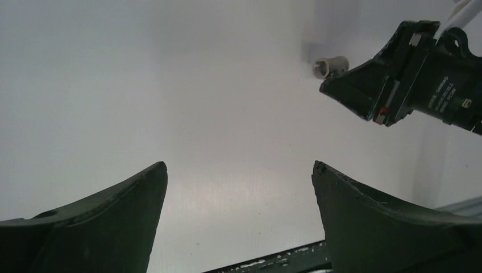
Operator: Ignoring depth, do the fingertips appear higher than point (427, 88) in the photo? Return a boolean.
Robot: False
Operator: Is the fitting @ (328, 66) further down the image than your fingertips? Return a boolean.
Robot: False
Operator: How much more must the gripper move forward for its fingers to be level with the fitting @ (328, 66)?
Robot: 17.4 centimetres
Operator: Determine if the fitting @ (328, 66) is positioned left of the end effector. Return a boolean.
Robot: False
